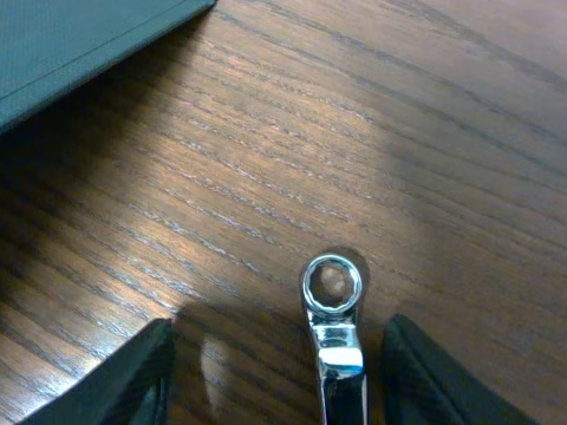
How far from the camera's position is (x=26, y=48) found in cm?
8.7

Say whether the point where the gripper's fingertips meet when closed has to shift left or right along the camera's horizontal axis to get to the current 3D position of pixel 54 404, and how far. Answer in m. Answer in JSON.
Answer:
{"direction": "left", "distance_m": 0.028}

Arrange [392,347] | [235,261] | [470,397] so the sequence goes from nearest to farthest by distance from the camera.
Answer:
1. [470,397]
2. [392,347]
3. [235,261]

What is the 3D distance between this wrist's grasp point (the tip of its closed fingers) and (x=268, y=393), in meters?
0.012

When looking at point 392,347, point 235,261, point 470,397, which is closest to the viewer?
point 470,397

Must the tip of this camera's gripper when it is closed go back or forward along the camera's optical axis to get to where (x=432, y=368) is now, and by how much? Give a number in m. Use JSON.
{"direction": "back", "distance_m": 0.023}

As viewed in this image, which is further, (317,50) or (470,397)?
(317,50)

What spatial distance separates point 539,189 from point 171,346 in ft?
0.363

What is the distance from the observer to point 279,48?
0.124 metres

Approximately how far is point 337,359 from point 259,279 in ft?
0.093

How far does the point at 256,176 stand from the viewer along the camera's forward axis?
112 mm

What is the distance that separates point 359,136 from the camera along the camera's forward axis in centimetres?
11.8

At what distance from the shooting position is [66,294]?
0.327ft

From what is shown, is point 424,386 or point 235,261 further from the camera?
point 235,261

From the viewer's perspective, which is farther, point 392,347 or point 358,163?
point 358,163

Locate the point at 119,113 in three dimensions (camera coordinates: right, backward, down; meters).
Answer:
(-0.051, -0.115, -0.031)

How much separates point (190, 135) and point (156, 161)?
0.013m

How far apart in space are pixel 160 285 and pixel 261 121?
0.187ft

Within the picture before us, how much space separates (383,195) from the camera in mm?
113

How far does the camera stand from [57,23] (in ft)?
0.319

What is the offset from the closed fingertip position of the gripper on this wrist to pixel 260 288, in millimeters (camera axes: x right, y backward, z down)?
(0, -9, -14)

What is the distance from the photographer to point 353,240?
0.109 meters

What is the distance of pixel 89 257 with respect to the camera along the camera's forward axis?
103 millimetres

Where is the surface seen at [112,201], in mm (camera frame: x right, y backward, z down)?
(-49, -107, -3)

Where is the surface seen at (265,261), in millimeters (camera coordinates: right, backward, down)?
(-5, -106, 13)

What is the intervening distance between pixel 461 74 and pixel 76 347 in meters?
0.139

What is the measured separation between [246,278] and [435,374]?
5.2cm
